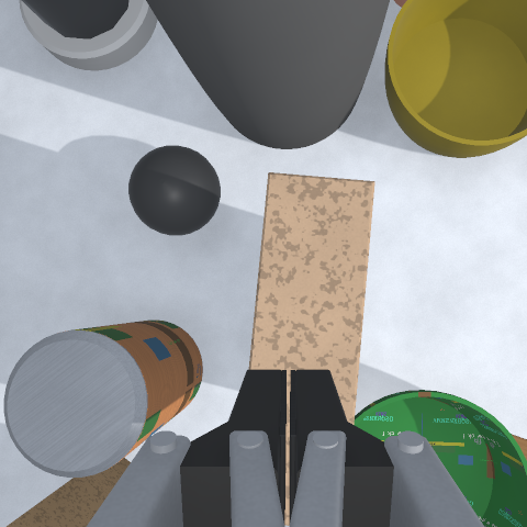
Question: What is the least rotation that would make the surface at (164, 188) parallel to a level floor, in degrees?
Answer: 8 deg

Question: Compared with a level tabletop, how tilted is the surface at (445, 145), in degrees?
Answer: 88 deg

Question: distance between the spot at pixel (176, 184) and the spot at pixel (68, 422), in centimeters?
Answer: 14.1 centimeters

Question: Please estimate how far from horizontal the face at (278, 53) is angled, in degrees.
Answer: 90 deg

